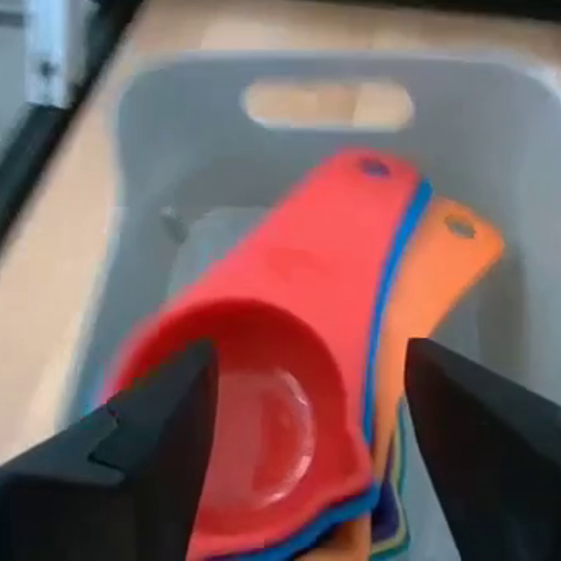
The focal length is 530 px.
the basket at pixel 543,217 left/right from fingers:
right by 6.8 centimeters
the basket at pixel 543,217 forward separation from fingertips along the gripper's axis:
4.6 centimeters
